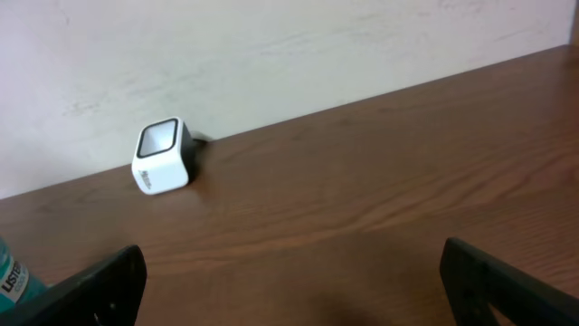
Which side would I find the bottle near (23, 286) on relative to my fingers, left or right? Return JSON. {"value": "left"}
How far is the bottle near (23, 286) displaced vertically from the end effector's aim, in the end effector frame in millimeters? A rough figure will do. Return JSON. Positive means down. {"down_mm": 152}
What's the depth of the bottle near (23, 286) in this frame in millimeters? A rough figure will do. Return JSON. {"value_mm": 276}
